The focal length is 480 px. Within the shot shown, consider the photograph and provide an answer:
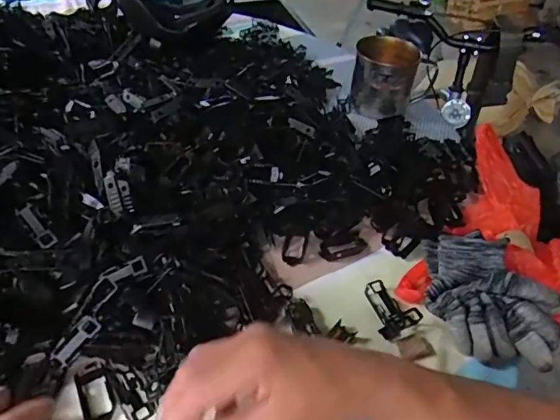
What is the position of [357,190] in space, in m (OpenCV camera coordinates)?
(0.086, -0.022, 0.534)

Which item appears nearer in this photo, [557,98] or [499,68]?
[499,68]

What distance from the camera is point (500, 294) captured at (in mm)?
413

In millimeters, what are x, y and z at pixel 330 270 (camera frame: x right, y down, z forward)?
(50, 61, 480)

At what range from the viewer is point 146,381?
1.238 feet

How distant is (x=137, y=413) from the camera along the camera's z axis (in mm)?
369

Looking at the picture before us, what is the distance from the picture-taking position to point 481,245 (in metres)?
0.455

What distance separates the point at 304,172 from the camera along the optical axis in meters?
0.551

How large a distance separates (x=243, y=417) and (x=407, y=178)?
0.346 meters

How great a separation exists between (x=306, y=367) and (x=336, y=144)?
0.339 meters

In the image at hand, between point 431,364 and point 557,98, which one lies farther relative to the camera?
point 557,98

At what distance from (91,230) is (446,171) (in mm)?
421

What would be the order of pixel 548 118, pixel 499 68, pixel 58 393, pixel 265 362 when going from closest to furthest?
pixel 265 362
pixel 58 393
pixel 499 68
pixel 548 118

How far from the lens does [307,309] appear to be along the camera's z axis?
42.6 cm

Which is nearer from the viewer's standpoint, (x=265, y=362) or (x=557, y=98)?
(x=265, y=362)

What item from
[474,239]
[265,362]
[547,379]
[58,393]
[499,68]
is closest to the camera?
[265,362]

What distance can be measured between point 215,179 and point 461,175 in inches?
12.17

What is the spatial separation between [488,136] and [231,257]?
32.9 centimetres

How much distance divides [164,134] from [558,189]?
0.907 meters

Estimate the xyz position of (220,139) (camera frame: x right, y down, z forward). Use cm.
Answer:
(-6.7, -8.1, 56.2)

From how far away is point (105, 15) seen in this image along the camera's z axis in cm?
78.3

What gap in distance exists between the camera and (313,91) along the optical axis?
732 millimetres

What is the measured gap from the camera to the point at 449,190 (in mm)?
577
